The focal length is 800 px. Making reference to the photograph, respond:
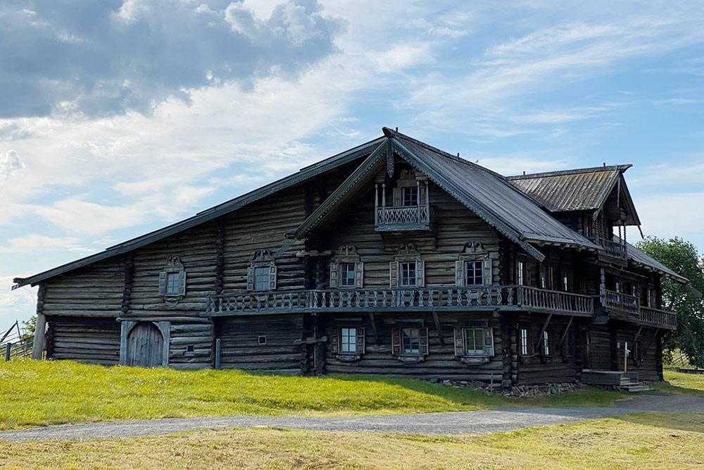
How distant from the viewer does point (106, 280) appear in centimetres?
3959

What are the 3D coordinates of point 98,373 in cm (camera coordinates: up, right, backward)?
(-474, -864, -2742)

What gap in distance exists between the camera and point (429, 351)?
106 ft

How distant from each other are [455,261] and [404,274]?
90.9 inches

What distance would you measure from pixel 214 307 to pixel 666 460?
22036 millimetres

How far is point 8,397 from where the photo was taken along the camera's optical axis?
816 inches

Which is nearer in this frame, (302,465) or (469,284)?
(302,465)

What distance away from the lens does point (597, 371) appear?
36812 millimetres

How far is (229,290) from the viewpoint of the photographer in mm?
36812

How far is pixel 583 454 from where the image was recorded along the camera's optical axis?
60.0 ft

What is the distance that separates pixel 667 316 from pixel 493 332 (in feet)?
63.9

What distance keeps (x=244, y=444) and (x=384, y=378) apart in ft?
50.7

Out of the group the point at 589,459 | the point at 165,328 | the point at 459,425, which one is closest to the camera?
the point at 589,459

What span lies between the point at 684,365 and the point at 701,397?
3622cm

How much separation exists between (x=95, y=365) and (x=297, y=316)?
346 inches

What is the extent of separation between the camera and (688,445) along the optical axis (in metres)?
20.3

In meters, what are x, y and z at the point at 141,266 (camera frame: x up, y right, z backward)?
(-1.54, -10.25, -39.03)

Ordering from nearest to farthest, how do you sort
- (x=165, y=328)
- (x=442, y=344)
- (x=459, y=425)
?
(x=459, y=425)
(x=442, y=344)
(x=165, y=328)

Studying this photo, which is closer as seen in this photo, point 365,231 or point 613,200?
point 365,231

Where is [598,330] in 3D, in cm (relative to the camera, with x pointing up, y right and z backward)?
(-474, 1221, -3975)

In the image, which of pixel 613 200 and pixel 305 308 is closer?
pixel 305 308

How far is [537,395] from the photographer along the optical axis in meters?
32.0

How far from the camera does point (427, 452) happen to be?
16391mm
